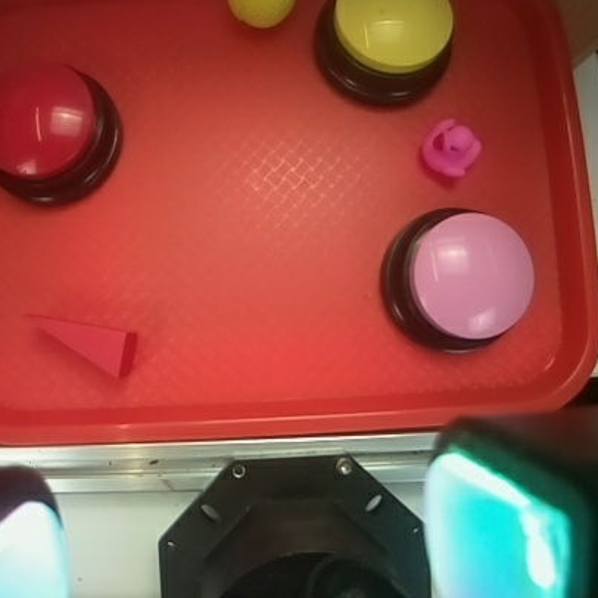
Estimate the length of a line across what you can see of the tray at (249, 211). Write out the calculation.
Physical size ~ 25.4 cm
Opposite edges: (256, 32), (266, 435)
Size in the image = sqrt((266 - 256)**2 + (435 - 32)**2) = 403 px
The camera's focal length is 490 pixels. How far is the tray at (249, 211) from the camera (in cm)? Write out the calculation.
Distance = focal length * physical size / size in the image = 490 * 25.4 / 403 = 30.9 cm
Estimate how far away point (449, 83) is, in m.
0.305
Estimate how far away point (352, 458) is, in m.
0.273
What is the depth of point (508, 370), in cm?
29.3
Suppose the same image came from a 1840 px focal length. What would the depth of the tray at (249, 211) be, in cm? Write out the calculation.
Distance = focal length * physical size / size in the image = 1840 * 25.4 / 403 = 116.0 cm
